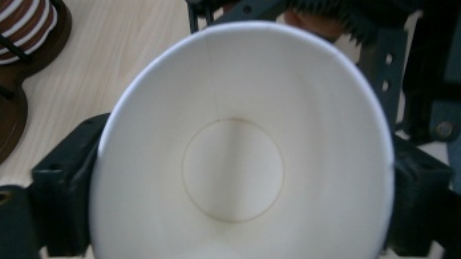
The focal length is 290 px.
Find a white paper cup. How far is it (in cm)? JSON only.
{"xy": [242, 181], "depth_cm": 11.5}
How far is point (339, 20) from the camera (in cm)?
11.9
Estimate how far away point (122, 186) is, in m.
0.080
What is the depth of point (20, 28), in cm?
24.7
